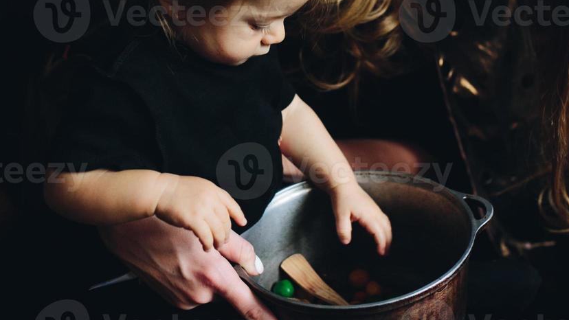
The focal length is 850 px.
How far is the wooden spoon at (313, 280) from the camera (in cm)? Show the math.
Opposite edges: (288, 256), (336, 305)
Real span across the line of sight: about 7.8 cm
Apparent span = sqrt((336 - 288)^2 + (305 - 256)^2) = 69 px
Distance from the camera = focal length * real span / apparent span = 850 * 7.8 / 69 = 96.1 cm
